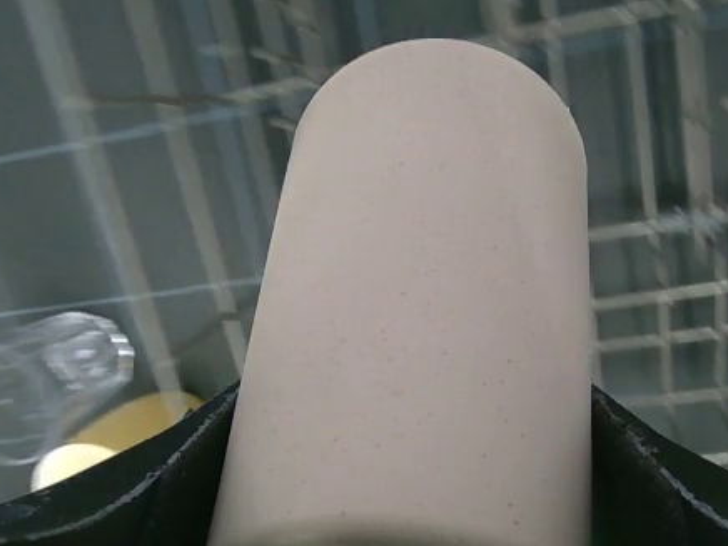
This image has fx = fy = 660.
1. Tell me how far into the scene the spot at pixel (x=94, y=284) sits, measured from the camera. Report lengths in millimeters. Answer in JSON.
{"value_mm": 488}
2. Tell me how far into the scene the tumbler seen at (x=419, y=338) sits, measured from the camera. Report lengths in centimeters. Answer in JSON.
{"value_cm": 9.9}
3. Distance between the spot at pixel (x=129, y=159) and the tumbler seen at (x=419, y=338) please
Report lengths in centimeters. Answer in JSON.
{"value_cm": 40.0}
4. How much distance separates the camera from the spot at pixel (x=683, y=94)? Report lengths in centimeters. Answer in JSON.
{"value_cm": 35.1}
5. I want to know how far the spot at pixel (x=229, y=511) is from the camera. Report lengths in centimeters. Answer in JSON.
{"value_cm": 9.8}
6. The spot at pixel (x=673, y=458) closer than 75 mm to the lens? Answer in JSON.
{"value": false}
